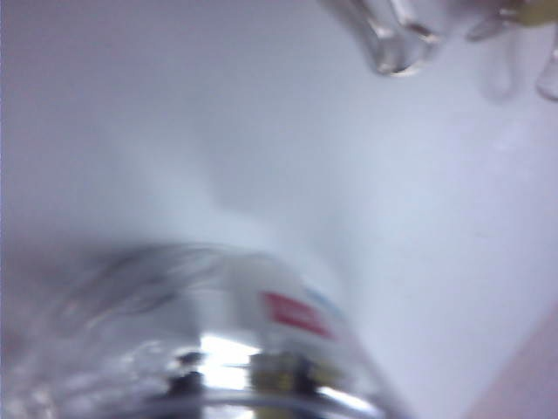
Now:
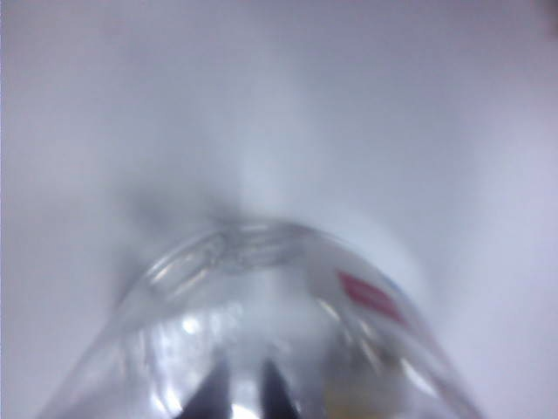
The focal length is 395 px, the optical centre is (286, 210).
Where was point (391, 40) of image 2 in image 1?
[98, 35]
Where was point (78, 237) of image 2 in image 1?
out of view
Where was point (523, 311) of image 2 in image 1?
[353, 264]
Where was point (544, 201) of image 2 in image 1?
[327, 154]
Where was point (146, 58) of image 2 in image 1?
out of view
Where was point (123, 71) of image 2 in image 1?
out of view
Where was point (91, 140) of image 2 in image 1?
out of view
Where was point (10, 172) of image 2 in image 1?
out of view
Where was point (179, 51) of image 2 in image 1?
out of view
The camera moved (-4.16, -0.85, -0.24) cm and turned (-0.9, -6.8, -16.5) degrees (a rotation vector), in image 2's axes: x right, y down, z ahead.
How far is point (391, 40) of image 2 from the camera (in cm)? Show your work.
In image 1: (98, 35)
Lens distortion: small
With the camera's turn undone = (98, 35) rotated by (0.9, 6.8, 16.5) degrees = (206, -4)
Parallax in x = 206 - 391 = -185 px
Pixels from centre = 206 - 286 = -80 px
Depth = (focal length × move right - pixels from centre × move ahead) / parallax = (395 × (-4.16) - (-80) × (-0.24)) / (-185) = (-1643.2 - 19.2) / (-185) = -1662.4 / (-185) = 9.0 cm
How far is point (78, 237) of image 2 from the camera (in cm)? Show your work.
In image 1: out of view, so can't triangulate
Depth by eye ≈ 10.5 cm
